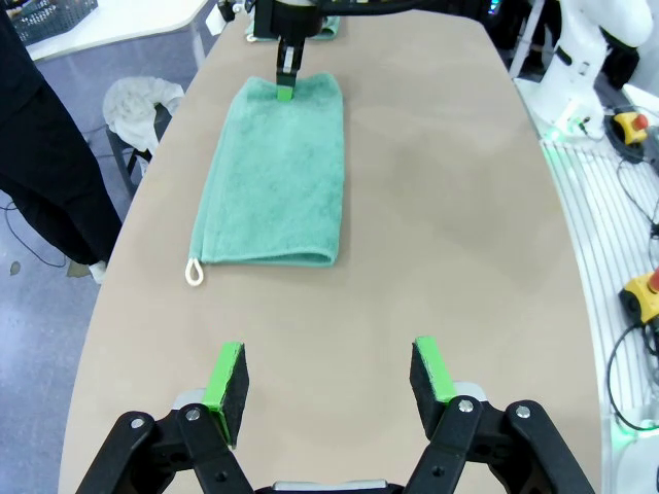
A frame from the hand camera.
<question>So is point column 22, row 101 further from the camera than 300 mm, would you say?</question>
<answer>yes</answer>
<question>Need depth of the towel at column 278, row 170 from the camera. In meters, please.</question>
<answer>0.479 m</answer>
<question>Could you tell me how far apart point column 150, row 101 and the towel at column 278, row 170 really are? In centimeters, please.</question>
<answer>107.0 cm</answer>
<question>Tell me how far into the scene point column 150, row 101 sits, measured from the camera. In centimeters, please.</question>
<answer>122.7 cm</answer>
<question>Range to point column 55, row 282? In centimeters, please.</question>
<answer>136.5 cm</answer>
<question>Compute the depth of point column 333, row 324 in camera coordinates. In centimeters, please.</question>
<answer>38.0 cm</answer>
